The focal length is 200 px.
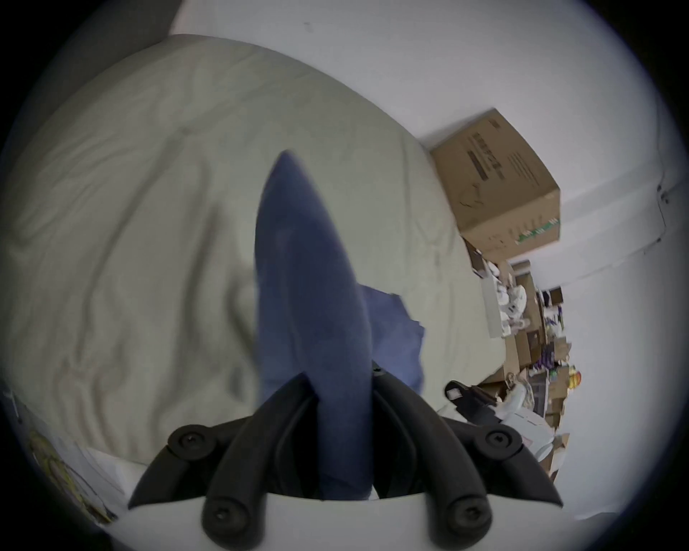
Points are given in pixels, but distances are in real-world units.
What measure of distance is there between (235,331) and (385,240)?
326mm

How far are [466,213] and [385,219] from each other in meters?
0.572

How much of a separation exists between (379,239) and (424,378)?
30.0 cm

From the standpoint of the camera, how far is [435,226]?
2.002ft

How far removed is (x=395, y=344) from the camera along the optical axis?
1.092 ft

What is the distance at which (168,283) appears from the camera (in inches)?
6.58

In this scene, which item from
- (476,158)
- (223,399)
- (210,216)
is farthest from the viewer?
(476,158)

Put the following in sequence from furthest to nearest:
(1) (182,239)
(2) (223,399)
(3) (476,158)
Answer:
(3) (476,158)
(1) (182,239)
(2) (223,399)

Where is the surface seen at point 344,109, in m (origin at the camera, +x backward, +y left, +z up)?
(-0.531, 0.002, 0.555)

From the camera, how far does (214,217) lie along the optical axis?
0.718 feet

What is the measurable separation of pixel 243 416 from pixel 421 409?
0.206 meters

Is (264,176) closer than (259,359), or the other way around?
(259,359)

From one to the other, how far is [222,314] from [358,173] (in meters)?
0.405

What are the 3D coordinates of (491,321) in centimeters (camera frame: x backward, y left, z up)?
(-71.4, -62.6, -19.1)

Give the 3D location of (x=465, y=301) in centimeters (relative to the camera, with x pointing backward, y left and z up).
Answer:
(-60.2, -40.2, -8.5)

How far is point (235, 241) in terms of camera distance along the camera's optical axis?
0.230 meters

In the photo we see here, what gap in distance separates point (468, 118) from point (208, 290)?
1.308 metres

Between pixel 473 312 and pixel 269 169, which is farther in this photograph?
pixel 473 312

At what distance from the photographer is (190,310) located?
177mm

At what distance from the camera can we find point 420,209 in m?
0.578

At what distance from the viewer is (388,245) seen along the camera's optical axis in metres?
0.414

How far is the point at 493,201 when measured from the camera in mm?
664

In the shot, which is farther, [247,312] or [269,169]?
[269,169]
